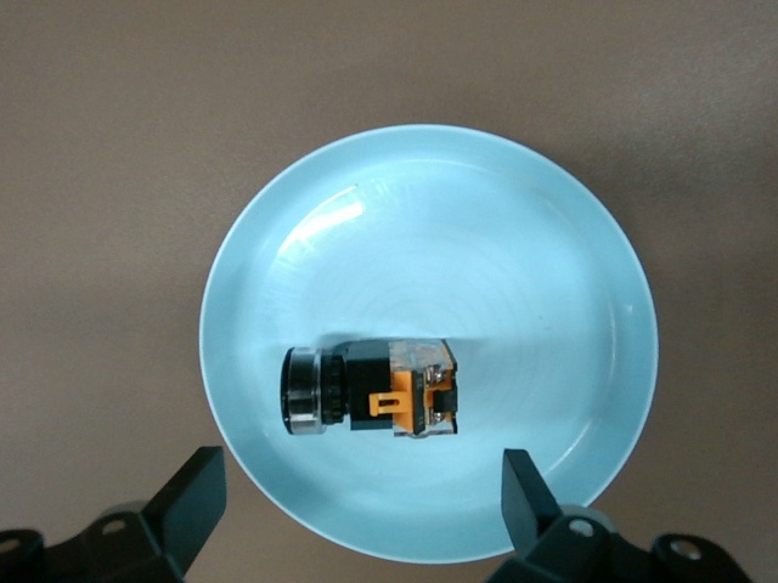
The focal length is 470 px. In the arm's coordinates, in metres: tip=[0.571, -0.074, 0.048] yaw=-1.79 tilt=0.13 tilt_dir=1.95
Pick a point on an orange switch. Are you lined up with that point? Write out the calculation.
Orange switch: at (371, 389)
Spot straight below the gripper: (383, 411)
Gap right in the image ≈ 0.002 m
Gap up in the image ≈ 0.025 m
Image right, in the arm's axes = (cos(yaw), sin(yaw)) = (cos(-1.79), sin(-1.79)) = (-0.217, -0.976)
Image up, in the arm's axes = (-sin(yaw), cos(yaw)) = (0.976, -0.217)
Move = gap right * image right + gap up * image up = 0.002 * (-0.217, -0.976) + 0.025 * (0.976, -0.217) = (0.024, -0.007) m
New position = tip + move = (0.571, -0.074) + (0.024, -0.007) = (0.595, -0.081) m
Length of the move = sqrt(0.024^2 + (-0.007)^2) = 0.025 m
Lined up (within 0.02 m)? 0.025 >= 0.02, so no
